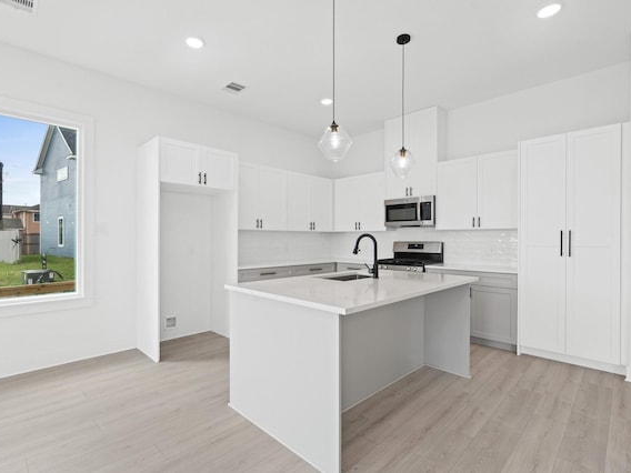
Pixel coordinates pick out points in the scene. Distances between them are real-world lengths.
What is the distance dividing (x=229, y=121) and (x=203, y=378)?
3326 millimetres

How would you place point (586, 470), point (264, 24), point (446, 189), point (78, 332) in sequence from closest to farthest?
point (586, 470) < point (264, 24) < point (78, 332) < point (446, 189)

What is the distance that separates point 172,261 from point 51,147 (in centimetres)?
172

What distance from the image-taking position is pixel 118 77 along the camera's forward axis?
364cm

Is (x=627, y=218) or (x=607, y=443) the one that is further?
(x=627, y=218)

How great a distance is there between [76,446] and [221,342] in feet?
6.87

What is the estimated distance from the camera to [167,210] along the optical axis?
4133mm

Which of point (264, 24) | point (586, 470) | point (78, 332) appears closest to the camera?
point (586, 470)

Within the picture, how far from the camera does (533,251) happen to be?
11.9 ft

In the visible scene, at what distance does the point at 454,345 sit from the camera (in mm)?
3157

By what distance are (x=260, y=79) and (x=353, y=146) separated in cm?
261

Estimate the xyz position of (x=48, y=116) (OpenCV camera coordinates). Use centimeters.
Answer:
(-256, -115, 321)

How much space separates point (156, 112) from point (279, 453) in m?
3.74

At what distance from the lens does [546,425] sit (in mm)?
2322

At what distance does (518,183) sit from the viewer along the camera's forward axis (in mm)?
3732

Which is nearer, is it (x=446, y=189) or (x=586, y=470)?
(x=586, y=470)

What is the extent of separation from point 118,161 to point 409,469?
381cm

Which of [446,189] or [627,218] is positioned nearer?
[627,218]

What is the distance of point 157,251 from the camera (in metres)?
3.43

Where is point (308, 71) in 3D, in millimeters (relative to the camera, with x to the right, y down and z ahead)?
(-80, -1737, 3624)

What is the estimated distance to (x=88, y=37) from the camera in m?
2.90

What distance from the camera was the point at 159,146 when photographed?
3431mm

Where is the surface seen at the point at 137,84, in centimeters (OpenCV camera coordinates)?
(-201, -171, 381)
